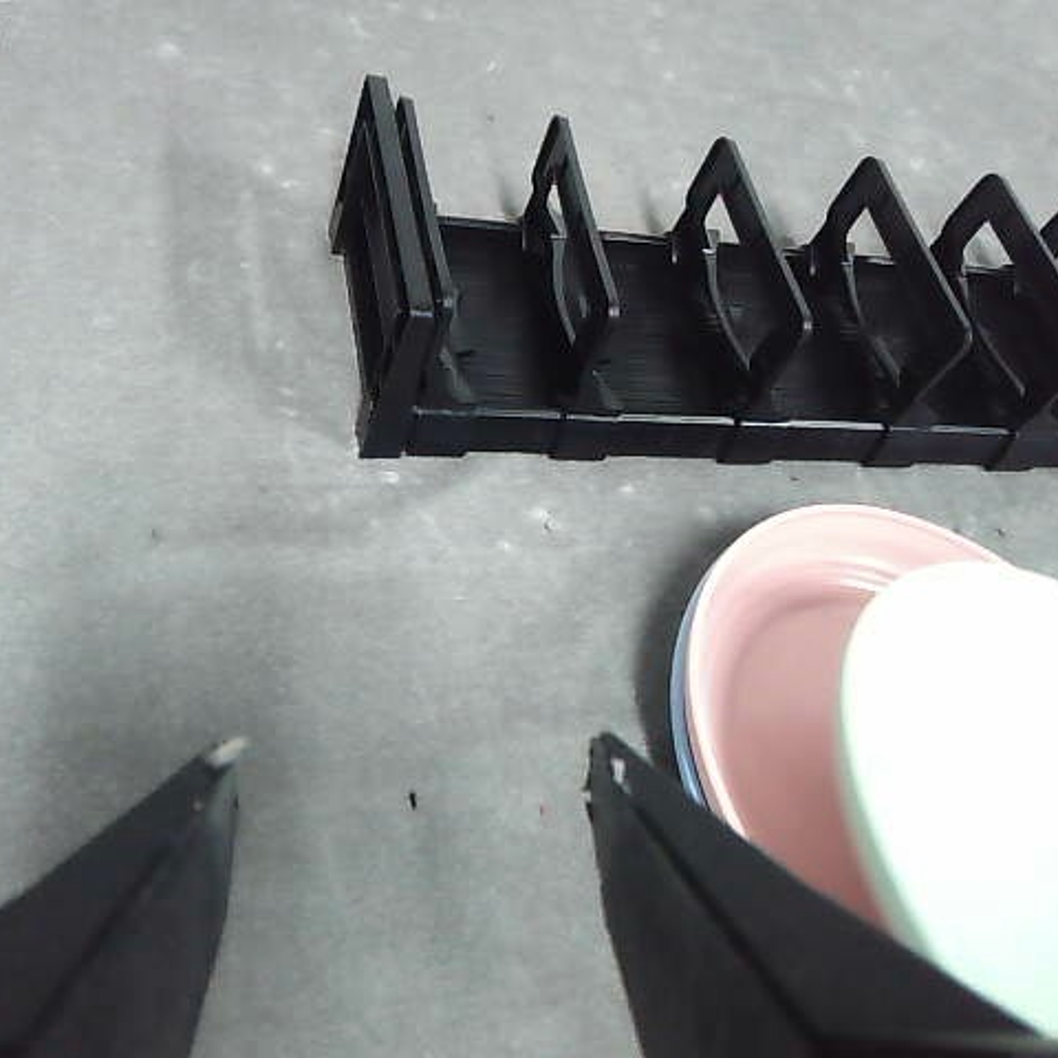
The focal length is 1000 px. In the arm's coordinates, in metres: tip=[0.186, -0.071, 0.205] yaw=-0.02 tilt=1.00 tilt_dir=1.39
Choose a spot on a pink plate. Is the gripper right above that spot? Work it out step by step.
Pink plate: at (774, 664)
Spot straight below the gripper: (258, 1035)
Offset right in the picture ~ 0.181 m
Offset up in the picture ~ 0.130 m
Picture right, in the arm's axes = (cos(yaw), sin(yaw)) = (cos(-0.02), sin(-0.02)) = (1.000, -0.020)
Picture up, in the arm's axes = (-sin(yaw), cos(yaw)) = (0.020, 1.000)
Move = offset right * picture right + offset up * picture up = 0.181 * (1.000, -0.020) + 0.130 * (0.020, 1.000) = (0.184, 0.126) m
Target = tip + move = (0.186, -0.071) + (0.184, 0.126) = (0.370, 0.055) m
Distance to move = sqrt(0.184**2 + 0.126**2) = 0.223 m
Lined up (within 0.02 m)? 0.223 >= 0.02, so no
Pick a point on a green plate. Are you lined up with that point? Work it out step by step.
Green plate: at (984, 772)
Spot straight below the gripper: (258, 1035)
Offset right in the picture ~ 0.210 m
Offset up in the picture ~ 0.070 m
Picture right, in the arm's axes = (cos(yaw), sin(yaw)) = (cos(-0.02), sin(-0.02)) = (1.000, -0.020)
Picture up, in the arm's axes = (-sin(yaw), cos(yaw)) = (0.020, 1.000)
Move = offset right * picture right + offset up * picture up = 0.210 * (1.000, -0.020) + 0.070 * (0.020, 1.000) = (0.211, 0.066) m
Target = tip + move = (0.186, -0.071) + (0.211, 0.066) = (0.397, -0.005) m
Distance to move = sqrt(0.211**2 + 0.066**2) = 0.221 m
Lined up (within 0.02 m)? 0.221 >= 0.02, so no
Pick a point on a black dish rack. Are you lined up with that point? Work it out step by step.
Black dish rack: at (730, 331)
Spot straight below the gripper: (258, 1035)
Offset right in the picture ~ 0.177 m
Offset up in the picture ~ 0.274 m
Picture right, in the arm's axes = (cos(yaw), sin(yaw)) = (cos(-0.02), sin(-0.02)) = (1.000, -0.020)
Picture up, in the arm's axes = (-sin(yaw), cos(yaw)) = (0.020, 1.000)
Move = offset right * picture right + offset up * picture up = 0.177 * (1.000, -0.020) + 0.274 * (0.020, 1.000) = (0.182, 0.270) m
Target = tip + move = (0.186, -0.071) + (0.182, 0.270) = (0.368, 0.199) m
Distance to move = sqrt(0.182**2 + 0.270**2) = 0.326 m
Lined up (within 0.02 m)? 0.326 >= 0.02, so no
